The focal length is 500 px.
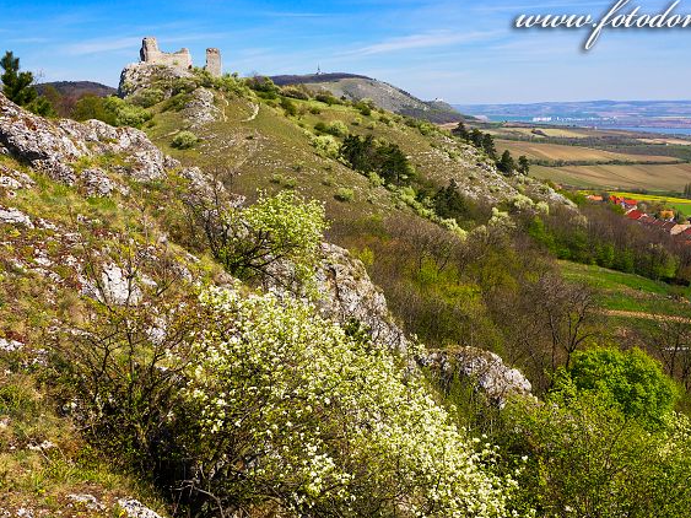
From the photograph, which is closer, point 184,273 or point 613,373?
point 184,273

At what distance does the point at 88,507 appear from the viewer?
36.8ft

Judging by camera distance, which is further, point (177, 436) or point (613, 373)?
point (613, 373)

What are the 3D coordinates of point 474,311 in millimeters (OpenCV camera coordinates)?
(12644, 5111, 48633)

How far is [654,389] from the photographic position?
3676 centimetres

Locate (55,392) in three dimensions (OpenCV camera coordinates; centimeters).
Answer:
(-792, 365, 1418)

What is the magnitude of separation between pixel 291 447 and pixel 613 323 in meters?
71.4

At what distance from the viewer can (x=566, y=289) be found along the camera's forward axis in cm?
5936

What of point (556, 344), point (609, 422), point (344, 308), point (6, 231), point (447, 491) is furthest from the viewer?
point (556, 344)

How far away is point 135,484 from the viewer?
12.7 meters

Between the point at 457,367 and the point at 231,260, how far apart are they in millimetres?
16601

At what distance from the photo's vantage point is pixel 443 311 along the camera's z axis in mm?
46949

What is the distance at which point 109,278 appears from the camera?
1933 cm

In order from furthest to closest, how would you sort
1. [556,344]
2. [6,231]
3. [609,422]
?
[556,344] → [609,422] → [6,231]

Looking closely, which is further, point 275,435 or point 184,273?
point 184,273

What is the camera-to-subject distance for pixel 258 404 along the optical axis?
12.8 metres

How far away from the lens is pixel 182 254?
24.2m

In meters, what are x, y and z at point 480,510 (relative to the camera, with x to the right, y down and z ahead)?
(3.57, 6.62, 13.13)

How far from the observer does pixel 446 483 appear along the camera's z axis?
13.4 metres

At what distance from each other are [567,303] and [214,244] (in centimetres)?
4157

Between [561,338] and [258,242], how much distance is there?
36.8 metres

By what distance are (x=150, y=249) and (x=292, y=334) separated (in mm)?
11226

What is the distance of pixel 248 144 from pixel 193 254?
53.3m
